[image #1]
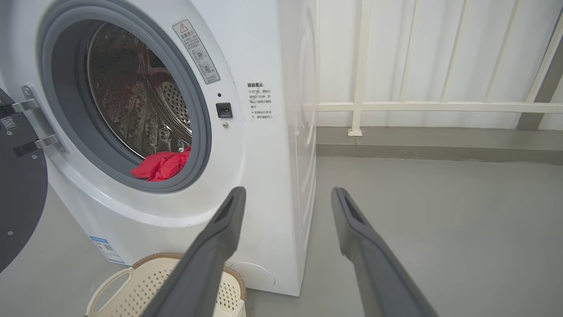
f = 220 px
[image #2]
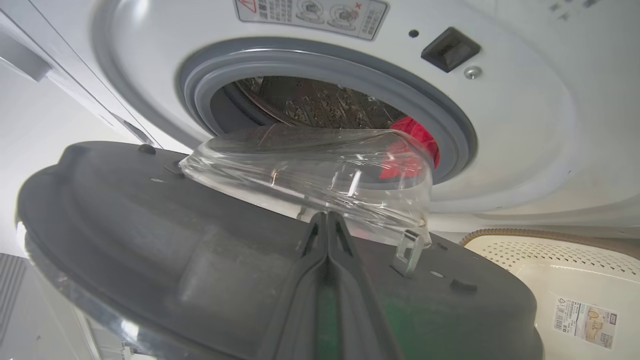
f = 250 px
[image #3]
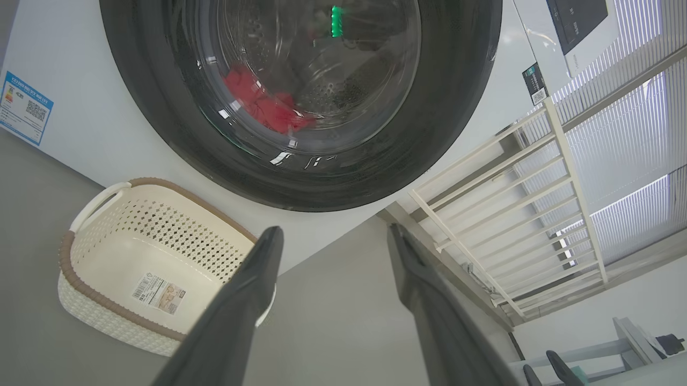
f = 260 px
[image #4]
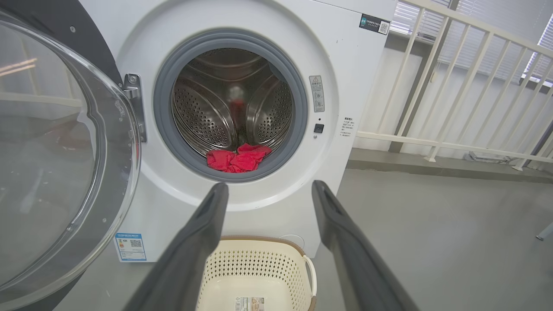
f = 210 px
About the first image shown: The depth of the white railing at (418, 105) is 43.6 inches.
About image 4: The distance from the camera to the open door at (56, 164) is 10.7 inches.
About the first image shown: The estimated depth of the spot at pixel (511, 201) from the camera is 29.8 inches.
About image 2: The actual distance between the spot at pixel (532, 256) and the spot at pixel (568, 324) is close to 5.1 inches.
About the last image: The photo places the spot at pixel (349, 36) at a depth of 16.7 inches.
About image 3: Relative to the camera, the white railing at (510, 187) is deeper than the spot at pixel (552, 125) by 14.7 inches.
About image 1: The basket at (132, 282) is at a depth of 19.4 inches.
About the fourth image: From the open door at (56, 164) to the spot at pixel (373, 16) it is 23.4 inches.
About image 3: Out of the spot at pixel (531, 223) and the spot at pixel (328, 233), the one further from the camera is the spot at pixel (531, 223).
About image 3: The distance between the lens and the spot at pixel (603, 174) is 65.8 inches.
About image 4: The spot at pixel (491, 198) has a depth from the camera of 55.3 inches.
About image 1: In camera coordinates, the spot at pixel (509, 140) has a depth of 39.9 inches.
